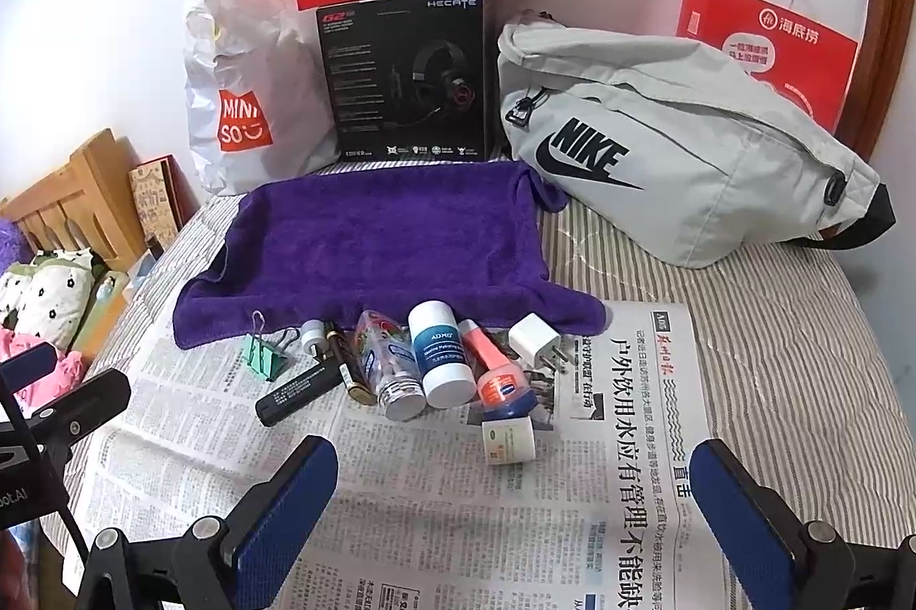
Locate a white-and-blue bottle and estimate the distance from the camera (inches). Don't guess: give "absent" if it isn't shown. -> (442, 356), 10.9 inches
Give the pixel coordinates of a small white jar. Don't guess: give "absent" if it isn't shown. -> (507, 440)
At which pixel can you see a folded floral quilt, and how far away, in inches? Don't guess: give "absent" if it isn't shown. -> absent
How much distance separates the camera from the white plug adapter? Don't guess: give "absent" if it isn't shown. -> 11.7 inches
